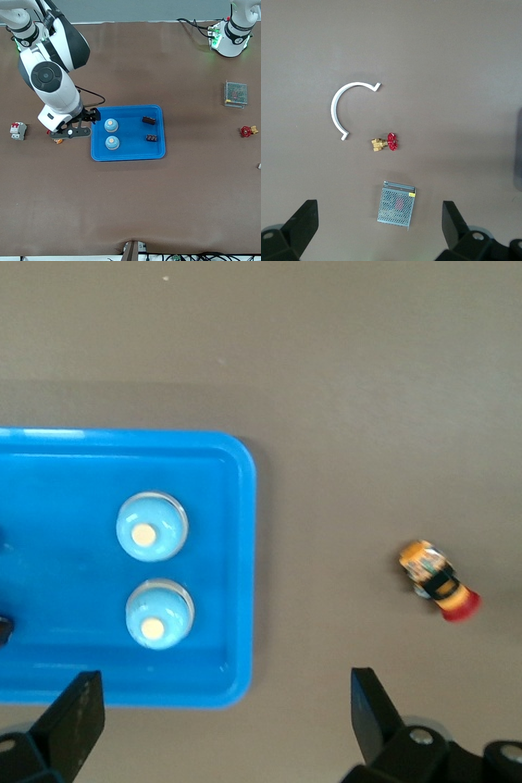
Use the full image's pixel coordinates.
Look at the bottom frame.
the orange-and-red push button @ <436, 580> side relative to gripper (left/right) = right
